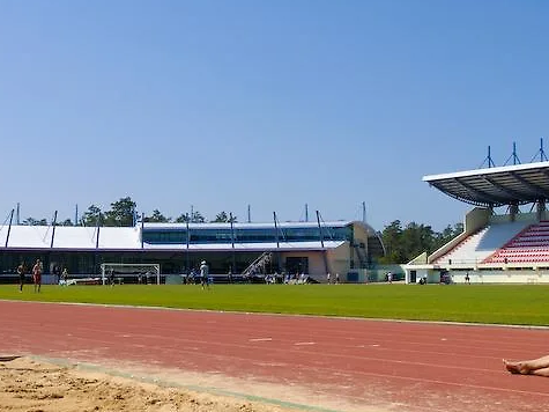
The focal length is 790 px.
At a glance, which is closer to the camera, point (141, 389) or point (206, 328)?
point (141, 389)

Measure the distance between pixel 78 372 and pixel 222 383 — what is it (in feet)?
5.31

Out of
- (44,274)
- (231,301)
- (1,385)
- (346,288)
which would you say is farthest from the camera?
(44,274)

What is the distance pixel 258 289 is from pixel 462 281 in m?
19.6

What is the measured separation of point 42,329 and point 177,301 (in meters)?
12.4

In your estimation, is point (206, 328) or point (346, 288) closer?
point (206, 328)

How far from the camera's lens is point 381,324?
16.2 meters

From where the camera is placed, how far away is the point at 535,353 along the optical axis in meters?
10.8

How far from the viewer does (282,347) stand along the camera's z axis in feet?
37.8

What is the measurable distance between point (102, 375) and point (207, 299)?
22.0 metres

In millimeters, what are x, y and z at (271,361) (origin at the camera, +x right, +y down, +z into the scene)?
(-48, 1938, 9750)

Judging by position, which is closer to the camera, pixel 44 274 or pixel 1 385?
pixel 1 385

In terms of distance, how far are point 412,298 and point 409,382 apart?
74.3ft

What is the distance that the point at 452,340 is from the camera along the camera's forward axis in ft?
41.3

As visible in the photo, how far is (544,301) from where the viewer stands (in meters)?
26.4

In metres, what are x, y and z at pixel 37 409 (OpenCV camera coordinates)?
(-1.86, 1.59, 6.00)

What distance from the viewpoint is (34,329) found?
1500 centimetres

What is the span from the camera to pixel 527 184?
65.1m

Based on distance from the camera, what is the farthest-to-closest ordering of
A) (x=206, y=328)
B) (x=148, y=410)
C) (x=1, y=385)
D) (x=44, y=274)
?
(x=44, y=274)
(x=206, y=328)
(x=1, y=385)
(x=148, y=410)

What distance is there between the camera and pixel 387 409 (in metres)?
6.45

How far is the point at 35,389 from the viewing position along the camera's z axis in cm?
693

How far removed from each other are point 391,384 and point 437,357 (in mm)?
2674

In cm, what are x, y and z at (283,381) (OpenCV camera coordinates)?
(9, 178, 797)
